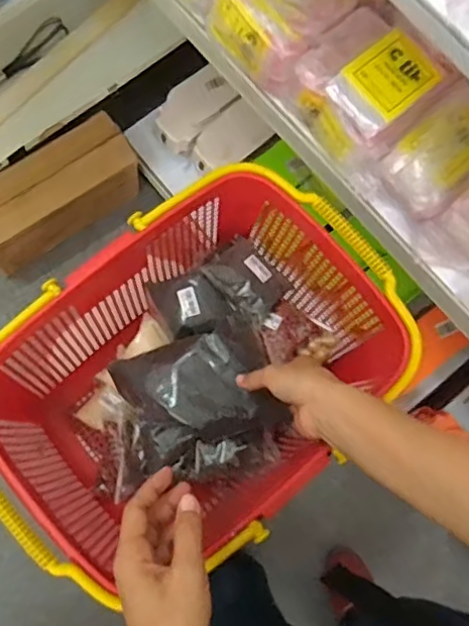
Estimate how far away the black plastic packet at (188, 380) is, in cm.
66.0
